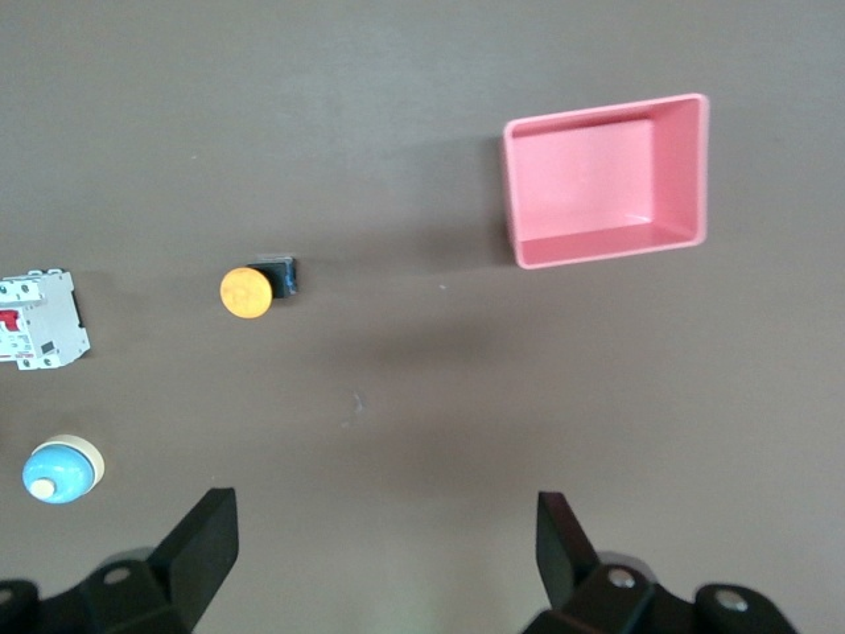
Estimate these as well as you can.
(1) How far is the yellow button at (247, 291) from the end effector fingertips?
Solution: 26.0 cm.
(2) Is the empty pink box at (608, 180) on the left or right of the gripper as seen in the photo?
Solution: Right.
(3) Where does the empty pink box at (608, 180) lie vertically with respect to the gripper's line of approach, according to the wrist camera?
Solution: 14.7 cm up.
